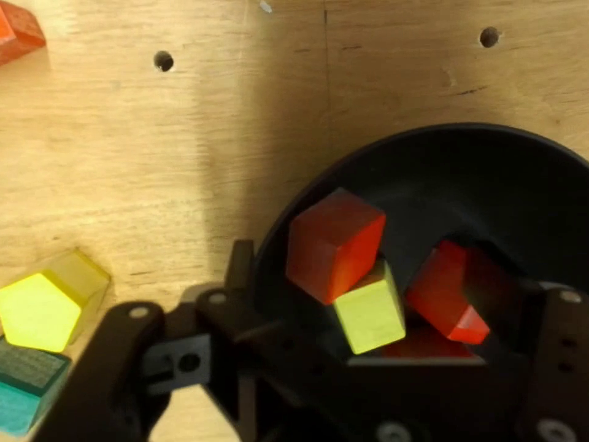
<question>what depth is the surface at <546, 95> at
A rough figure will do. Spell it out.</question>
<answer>nine inches</answer>
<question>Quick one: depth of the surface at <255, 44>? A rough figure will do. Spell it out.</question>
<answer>nine inches</answer>
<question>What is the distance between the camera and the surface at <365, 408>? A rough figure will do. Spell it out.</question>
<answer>three inches</answer>
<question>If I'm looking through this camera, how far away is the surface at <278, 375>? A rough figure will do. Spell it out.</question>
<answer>three inches</answer>
